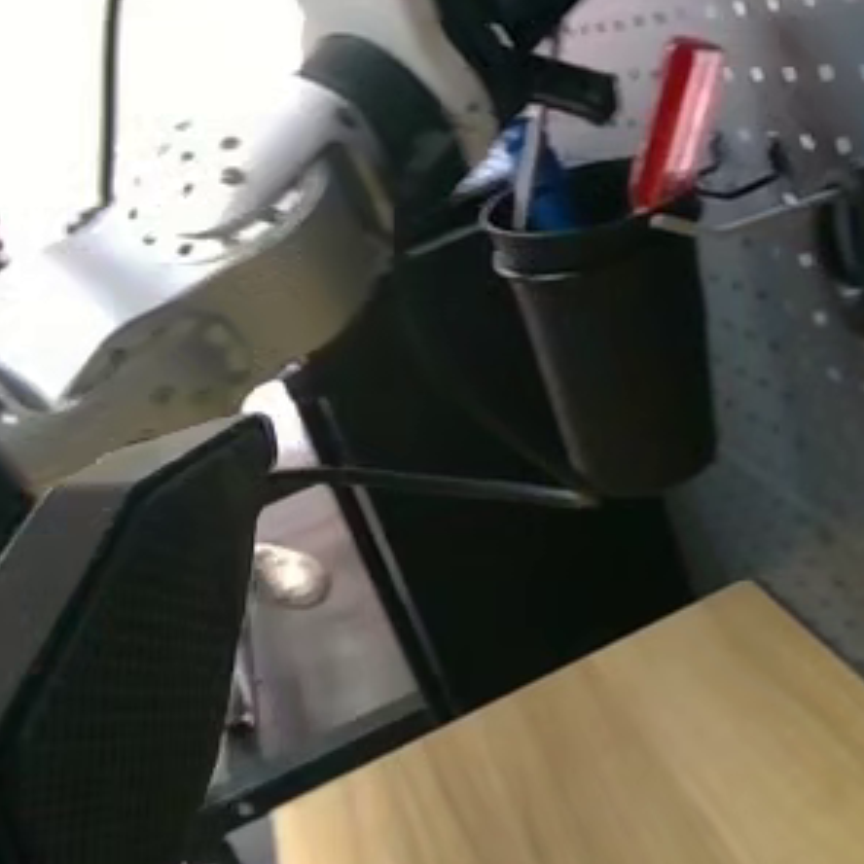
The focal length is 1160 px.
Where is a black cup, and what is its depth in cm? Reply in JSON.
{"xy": [617, 267], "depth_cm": 39.8}
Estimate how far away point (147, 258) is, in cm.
26.7
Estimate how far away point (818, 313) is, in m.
0.433
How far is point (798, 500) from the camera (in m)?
0.538
